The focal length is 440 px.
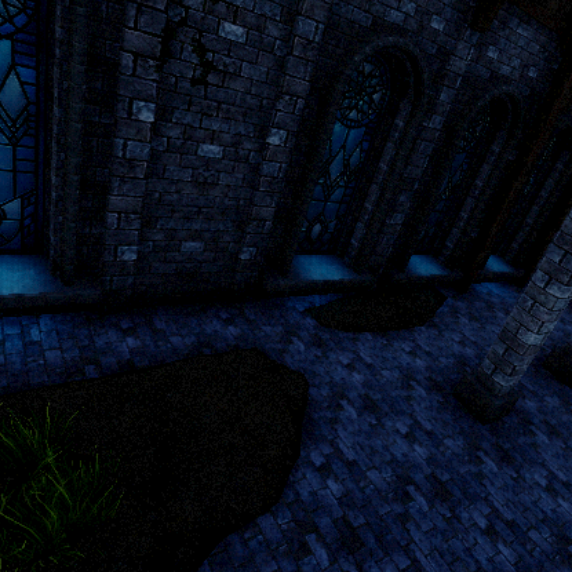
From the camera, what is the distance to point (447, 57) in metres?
7.10

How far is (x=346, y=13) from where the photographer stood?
5967 mm

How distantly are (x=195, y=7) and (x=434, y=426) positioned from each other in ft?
20.7

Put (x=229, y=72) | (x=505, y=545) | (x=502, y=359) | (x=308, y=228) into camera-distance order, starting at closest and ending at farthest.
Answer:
1. (x=505, y=545)
2. (x=229, y=72)
3. (x=502, y=359)
4. (x=308, y=228)

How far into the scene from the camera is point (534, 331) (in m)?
5.90

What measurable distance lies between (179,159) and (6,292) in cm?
262

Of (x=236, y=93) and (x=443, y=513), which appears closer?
(x=443, y=513)

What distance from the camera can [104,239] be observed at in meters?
6.24

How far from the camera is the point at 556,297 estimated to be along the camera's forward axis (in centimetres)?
563

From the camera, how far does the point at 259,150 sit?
6551 mm

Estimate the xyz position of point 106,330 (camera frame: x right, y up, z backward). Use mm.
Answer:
(-2424, -603, -6530)

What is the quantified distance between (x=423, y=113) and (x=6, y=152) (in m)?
6.18

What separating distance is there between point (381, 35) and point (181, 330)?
17.2 feet

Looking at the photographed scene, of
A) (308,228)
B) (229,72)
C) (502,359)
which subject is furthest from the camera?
(308,228)

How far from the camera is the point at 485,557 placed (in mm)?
4728

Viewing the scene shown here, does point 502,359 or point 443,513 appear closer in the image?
point 443,513

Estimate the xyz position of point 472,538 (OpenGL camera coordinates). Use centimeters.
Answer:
(217, -292, -490)

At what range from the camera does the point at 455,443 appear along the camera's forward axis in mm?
6165

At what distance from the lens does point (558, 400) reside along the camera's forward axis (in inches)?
306

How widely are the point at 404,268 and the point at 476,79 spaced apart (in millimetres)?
3894

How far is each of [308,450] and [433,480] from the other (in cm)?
168

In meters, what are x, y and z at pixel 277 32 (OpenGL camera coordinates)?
(-0.07, 3.28, -5.72)

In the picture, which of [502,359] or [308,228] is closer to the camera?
[502,359]
